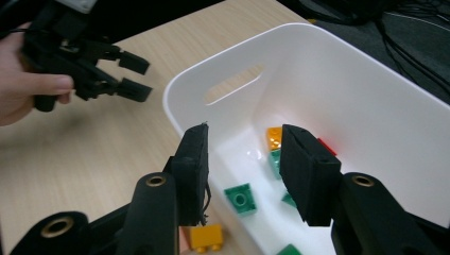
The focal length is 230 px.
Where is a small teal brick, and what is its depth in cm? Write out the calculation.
Pixel: (239, 196)
Edges: (236, 186), (245, 215)
Span in pixels = sqrt((245 - 236)^2 + (215 - 186)^2) = 30 px
Actual span ≈ 3.4 cm
Distance from the camera = focal length * actual span / span in pixels = 230 * 3.4 / 30 = 26.1 cm
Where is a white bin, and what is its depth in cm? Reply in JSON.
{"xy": [323, 89], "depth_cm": 26.8}
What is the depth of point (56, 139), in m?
0.335
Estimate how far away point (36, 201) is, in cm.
28.6
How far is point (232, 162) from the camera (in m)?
0.309
